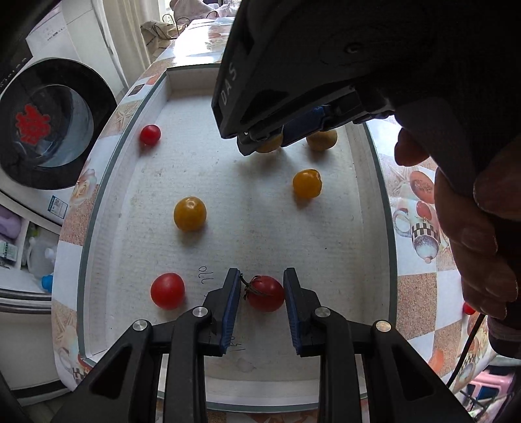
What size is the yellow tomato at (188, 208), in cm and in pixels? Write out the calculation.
Actual size ≈ 2.3 cm
Endpoints: (188, 196), (190, 231)
Size in the image = sqrt((190 - 188)^2 + (231 - 196)^2) = 35 px
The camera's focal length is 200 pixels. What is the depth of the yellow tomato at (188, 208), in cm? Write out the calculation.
Depth = focal length * actual size / size in the image = 200 * 2.3 / 35 = 13.1 cm
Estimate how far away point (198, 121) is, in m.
0.173
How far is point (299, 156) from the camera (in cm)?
16.5
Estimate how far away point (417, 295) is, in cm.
13.6
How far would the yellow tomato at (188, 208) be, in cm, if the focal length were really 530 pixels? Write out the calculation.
Depth = focal length * actual size / size in the image = 530 * 2.3 / 35 = 34.8 cm
